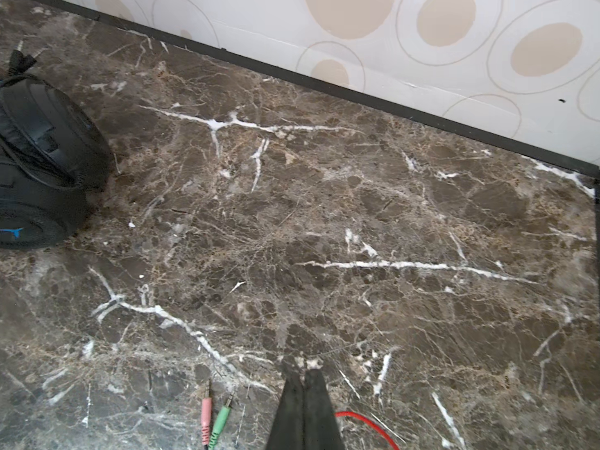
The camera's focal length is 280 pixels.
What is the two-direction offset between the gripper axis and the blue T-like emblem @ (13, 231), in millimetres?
256 millimeters to the left and 26 millimeters down
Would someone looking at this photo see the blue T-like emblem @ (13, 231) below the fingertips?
no
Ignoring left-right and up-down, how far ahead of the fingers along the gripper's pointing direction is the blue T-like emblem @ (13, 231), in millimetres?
158 millimeters
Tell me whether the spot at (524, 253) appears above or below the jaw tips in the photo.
above
